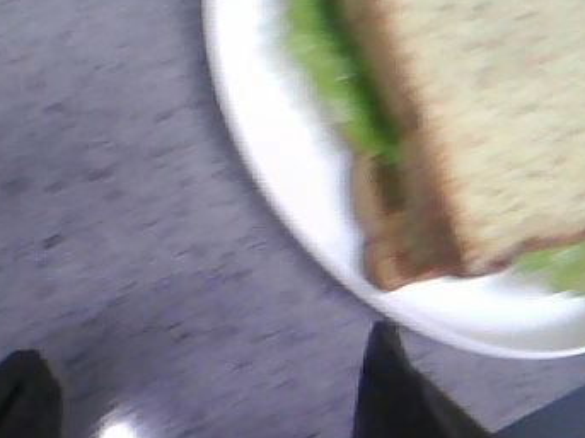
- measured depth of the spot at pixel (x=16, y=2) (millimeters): 226
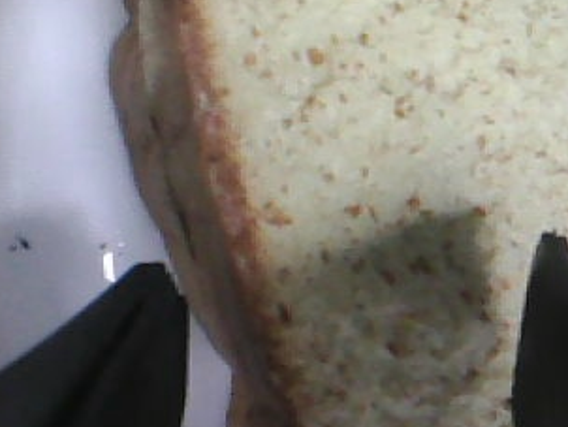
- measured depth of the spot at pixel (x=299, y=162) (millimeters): 125
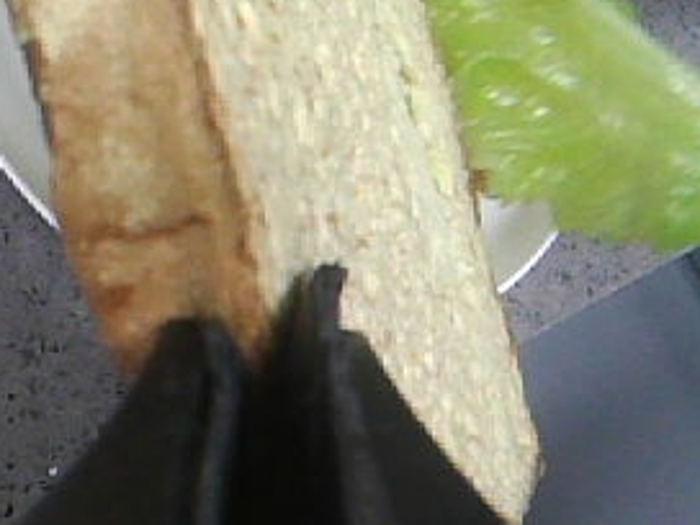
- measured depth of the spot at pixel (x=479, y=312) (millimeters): 191
